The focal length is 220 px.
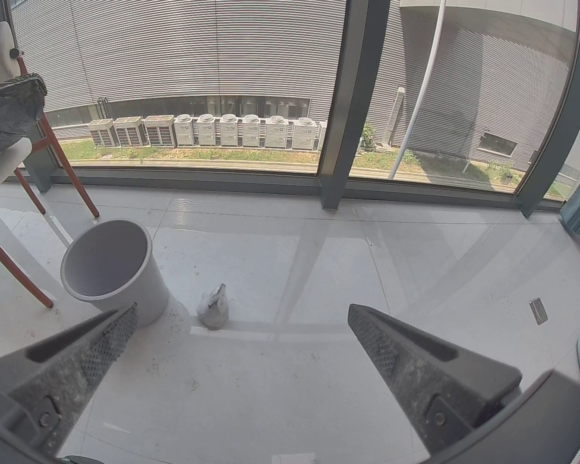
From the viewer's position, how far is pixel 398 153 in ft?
3.019

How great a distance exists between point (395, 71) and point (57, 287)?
1.403 metres

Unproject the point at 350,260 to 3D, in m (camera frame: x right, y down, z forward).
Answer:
(0.206, 0.099, 0.771)

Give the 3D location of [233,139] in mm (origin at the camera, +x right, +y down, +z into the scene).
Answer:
(-216, -361, 805)

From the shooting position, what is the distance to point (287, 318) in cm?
61.2

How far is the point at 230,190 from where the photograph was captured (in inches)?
34.93

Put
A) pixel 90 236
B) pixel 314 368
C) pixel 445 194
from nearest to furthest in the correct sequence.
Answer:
pixel 90 236 < pixel 314 368 < pixel 445 194

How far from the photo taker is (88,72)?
497 mm

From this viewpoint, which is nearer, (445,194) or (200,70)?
(200,70)

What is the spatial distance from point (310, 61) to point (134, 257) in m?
0.814

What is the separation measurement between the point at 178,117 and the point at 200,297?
66.0 centimetres

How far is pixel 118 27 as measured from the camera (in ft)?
1.369

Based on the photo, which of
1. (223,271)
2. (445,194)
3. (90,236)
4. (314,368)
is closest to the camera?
(90,236)

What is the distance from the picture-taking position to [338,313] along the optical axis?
2.116 ft

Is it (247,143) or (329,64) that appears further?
(247,143)

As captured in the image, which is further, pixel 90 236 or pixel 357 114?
pixel 357 114

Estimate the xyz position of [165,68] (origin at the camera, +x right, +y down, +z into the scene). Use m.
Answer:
(-0.419, -0.569, 0.570)

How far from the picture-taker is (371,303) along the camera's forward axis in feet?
2.245

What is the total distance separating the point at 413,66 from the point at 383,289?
0.789 m

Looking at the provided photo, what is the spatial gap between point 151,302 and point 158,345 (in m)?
0.144

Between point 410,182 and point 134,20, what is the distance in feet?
4.408

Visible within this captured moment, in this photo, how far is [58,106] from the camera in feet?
1.796

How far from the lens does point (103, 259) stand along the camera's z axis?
441mm
